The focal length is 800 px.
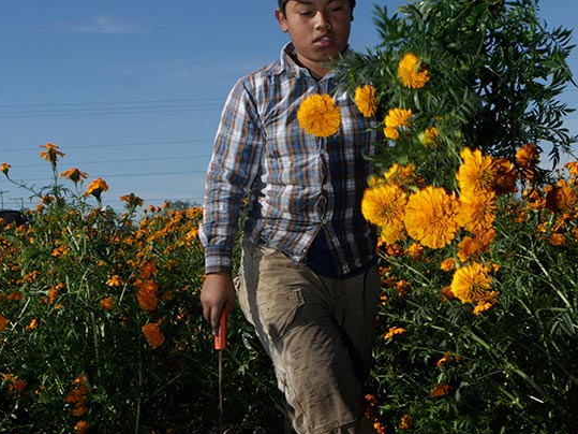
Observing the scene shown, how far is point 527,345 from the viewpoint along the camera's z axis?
8.55 feet

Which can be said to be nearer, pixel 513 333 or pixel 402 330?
pixel 513 333

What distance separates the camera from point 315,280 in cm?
266

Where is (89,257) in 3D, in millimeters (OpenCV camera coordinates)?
(-805, 162, 3180)

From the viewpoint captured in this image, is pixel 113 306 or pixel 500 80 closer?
pixel 500 80

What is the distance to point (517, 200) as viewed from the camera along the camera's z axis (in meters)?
2.96

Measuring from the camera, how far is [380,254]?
3314 millimetres

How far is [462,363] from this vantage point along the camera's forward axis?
116 inches

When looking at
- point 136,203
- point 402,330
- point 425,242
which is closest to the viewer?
point 425,242

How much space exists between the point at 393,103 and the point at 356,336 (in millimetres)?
861

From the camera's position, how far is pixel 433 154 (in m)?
2.25

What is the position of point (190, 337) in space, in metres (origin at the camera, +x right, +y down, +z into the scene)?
(-0.40, 0.49, 3.24)

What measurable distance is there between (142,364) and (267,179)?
2.86ft

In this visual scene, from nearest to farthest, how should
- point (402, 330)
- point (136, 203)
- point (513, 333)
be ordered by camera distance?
point (513, 333) → point (402, 330) → point (136, 203)

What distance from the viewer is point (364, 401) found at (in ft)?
8.85

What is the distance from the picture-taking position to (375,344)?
3.47 m

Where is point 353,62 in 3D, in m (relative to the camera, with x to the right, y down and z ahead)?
(0.20, -0.48, 2.55)

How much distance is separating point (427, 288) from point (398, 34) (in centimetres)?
107

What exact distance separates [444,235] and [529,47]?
626mm

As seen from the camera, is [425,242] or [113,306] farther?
[113,306]

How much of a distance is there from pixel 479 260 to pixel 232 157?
93cm

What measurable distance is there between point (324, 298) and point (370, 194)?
513mm

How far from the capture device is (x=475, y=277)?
92.0 inches
